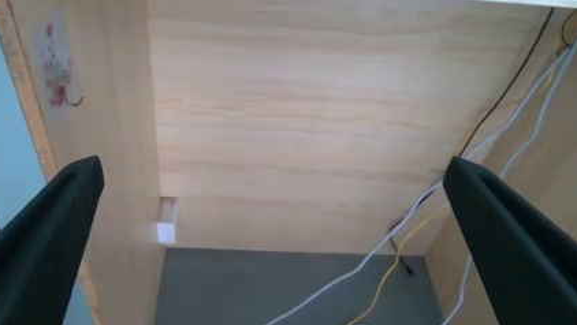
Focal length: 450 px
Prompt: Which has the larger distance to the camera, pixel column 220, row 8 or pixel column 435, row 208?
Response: pixel column 435, row 208

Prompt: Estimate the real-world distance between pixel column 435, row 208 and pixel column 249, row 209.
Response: around 47.7 centimeters

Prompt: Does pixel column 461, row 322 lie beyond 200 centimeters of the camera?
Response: no

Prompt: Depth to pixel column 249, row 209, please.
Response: around 116.6 centimeters

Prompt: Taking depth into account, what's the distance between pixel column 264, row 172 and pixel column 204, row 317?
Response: around 39.3 centimeters

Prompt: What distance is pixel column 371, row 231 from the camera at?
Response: around 127.1 centimeters

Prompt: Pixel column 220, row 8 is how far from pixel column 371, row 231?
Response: around 73.3 centimeters

